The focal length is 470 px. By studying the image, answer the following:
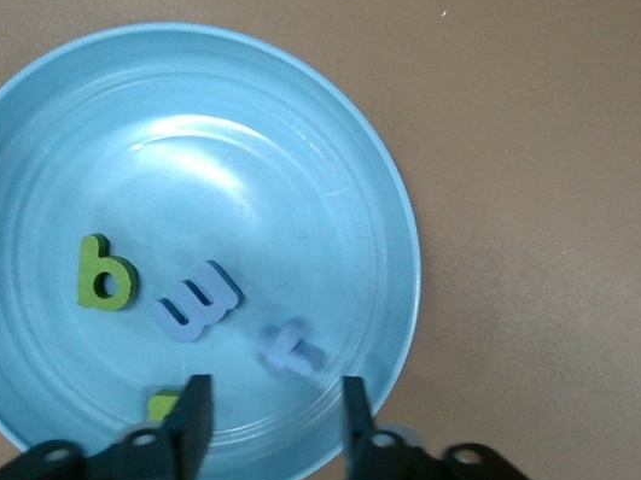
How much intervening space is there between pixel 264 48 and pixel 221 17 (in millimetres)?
42

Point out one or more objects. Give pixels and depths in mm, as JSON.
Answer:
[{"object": "blue plate", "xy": [216, 152], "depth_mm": 201}]

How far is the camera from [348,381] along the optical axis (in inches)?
6.08

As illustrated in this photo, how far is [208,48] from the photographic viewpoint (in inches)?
7.15

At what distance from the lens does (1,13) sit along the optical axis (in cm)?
19.9

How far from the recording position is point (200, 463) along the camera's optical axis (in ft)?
0.48

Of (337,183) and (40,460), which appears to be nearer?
(40,460)

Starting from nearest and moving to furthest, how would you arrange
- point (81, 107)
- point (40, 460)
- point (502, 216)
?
point (40, 460) < point (81, 107) < point (502, 216)

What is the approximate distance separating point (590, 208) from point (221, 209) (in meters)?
0.17

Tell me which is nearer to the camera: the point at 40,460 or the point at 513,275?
the point at 40,460

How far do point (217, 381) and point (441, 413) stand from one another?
0.10 meters

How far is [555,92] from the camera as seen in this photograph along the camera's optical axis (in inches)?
8.16

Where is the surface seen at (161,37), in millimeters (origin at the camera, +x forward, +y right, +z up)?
(178, -62, 78)

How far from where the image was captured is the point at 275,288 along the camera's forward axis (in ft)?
0.68

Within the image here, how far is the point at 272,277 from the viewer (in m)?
0.21

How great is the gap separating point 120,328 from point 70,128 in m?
0.09

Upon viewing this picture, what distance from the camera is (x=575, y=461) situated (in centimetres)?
22.5

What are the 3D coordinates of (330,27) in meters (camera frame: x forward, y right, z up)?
(0.202, 0.004, 0.092)
